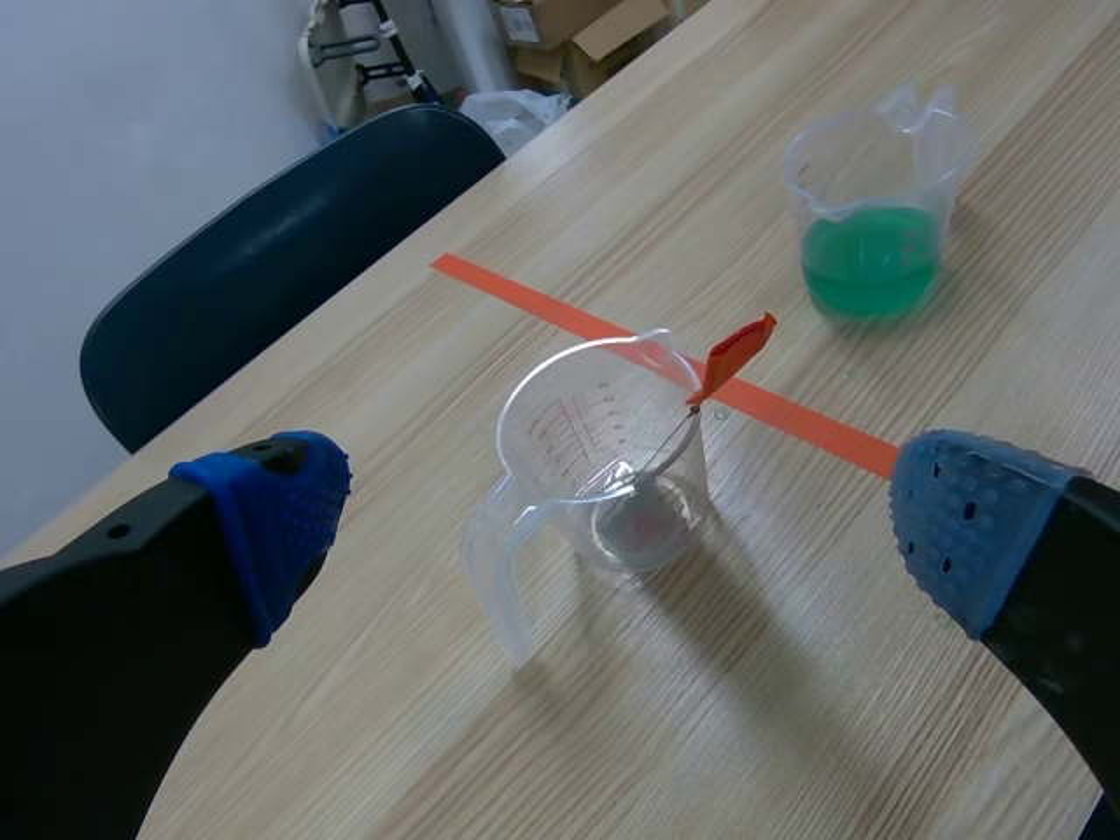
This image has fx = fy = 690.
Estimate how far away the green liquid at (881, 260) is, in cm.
37.0
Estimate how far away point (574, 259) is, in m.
0.527
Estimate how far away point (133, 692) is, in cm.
7.2
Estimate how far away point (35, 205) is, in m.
0.895
